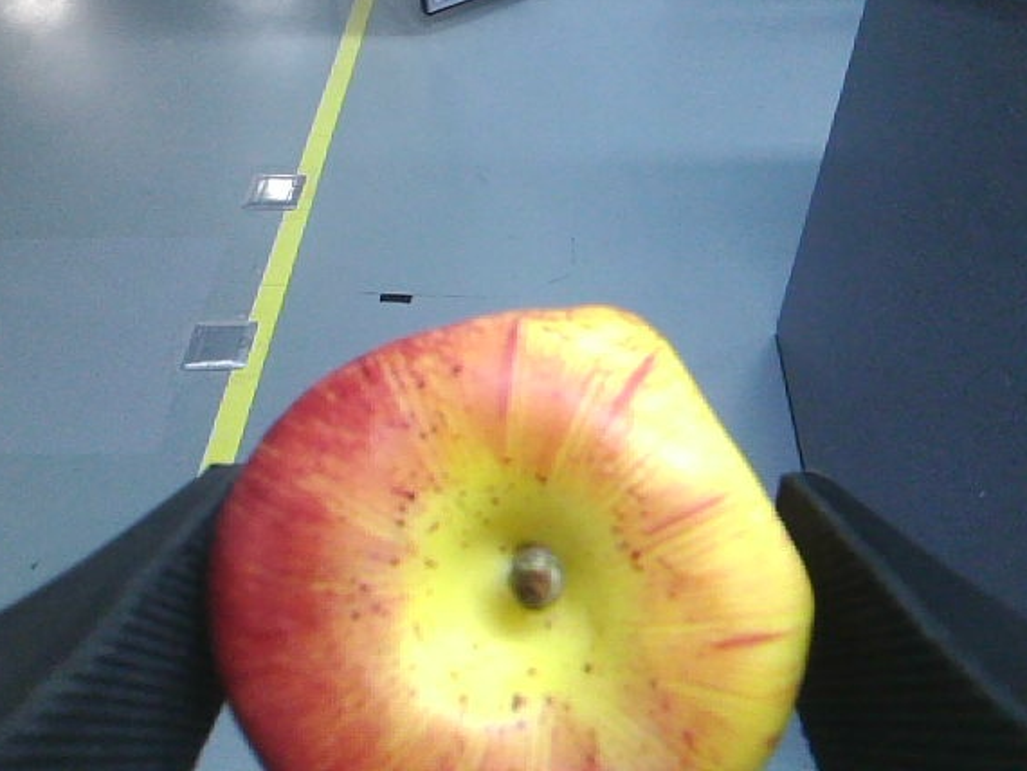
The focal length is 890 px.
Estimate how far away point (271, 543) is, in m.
0.098
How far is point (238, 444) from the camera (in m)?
1.507
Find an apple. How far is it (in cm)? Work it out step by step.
Pixel: (505, 553)
Edges: (217, 538), (786, 538)
Span in pixels = 786 - 217 = 569 px
Actual span ≈ 6.4 cm
Distance = focal length · actual span / span in pixels = 890 · 6.4 / 569 = 10.0 cm
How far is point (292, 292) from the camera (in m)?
1.742
